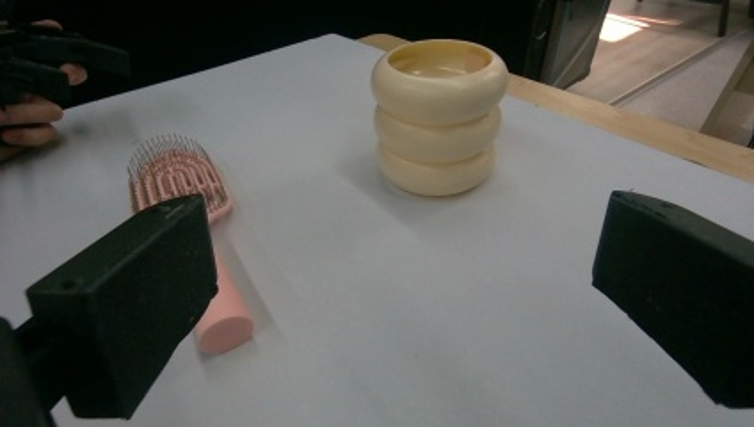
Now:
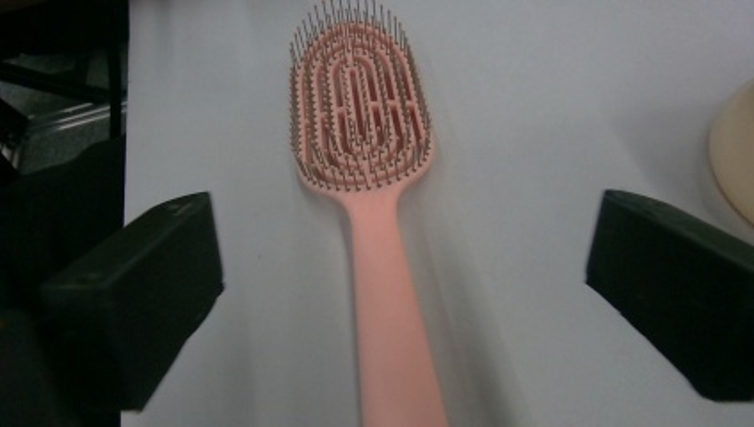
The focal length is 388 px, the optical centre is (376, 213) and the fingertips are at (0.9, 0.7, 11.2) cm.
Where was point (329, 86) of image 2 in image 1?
[159, 186]
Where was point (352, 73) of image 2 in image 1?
[174, 177]
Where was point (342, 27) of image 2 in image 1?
[163, 155]
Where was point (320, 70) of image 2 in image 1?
[151, 180]
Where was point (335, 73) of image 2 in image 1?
[162, 179]
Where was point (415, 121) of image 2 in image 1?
[218, 191]
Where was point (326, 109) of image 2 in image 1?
[158, 198]
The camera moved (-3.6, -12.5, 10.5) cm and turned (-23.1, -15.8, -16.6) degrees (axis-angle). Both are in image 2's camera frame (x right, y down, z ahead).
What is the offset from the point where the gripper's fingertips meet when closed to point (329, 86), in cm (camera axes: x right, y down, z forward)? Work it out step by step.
Match in image 1: (159, 186)
Lens distortion: small
With the camera's turn undone = (159, 186) rotated by (23.1, 15.8, 16.6) degrees = (303, -22)
Parallax in y = -22 − 86 = -108 px
Pixels from centre = -22 − 213 = -235 px
Depth = (focal length × move down − pixels from centre × move ahead) ÷ parallax = (388 × (-12.5) − (-235) × 10.5) ÷ (-108) = (-4850 − (-2467.5)) ÷ (-108) = -2382.5 ÷ (-108) = 22.1 cm
Right of the camera = (x − centre x) × depth ÷ focal length = (329 − 376) × 22.1 ÷ 388 = -2.7 cm
Down from the camera = (y − centre y) × depth ÷ focal length = (86 − 213) × 22.1 ÷ 388 = -7.2 cm
From the fingertips = (right, down, depth) − fingertips = (-2.7, -7.2, 22.1) − (0.9, 0.7, 11.2) = (-3.6, -7.9, 10.9) cm
Is that point where the fingertips would close? no
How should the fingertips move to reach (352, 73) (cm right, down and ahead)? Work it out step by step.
Match in image 1: (174, 177)
Lens distortion: small
With the camera's turn undone = (174, 177) rotated by (23.1, 15.8, 16.6) degrees = (318, -30)
Parallax in y = -30 − 73 = -103 px
Pixels from centre = -30 − 213 = -243 px
Depth = (focal length × move down − pixels from centre × move ahead) ÷ parallax = (388 × (-12.5) − (-243) × 10.5) ÷ (-103) = (-4850 − (-2551.5)) ÷ (-103) = -2298.5 ÷ (-103) = 22.3 cm
Right of the camera = (x − centre x) × depth ÷ focal length = (352 − 376) × 22.3 ÷ 388 = -1.4 cm
Down from the camera = (y − centre y) × depth ÷ focal length = (73 − 213) × 22.3 ÷ 388 = -8.0 cm
From the fingertips = (right, down, depth) − fingertips = (-1.4, -8.0, 22.3) − (0.9, 0.7, 11.2) = (-2.3, -8.7, 11.1) cm
Is that point where the fingertips would close? no
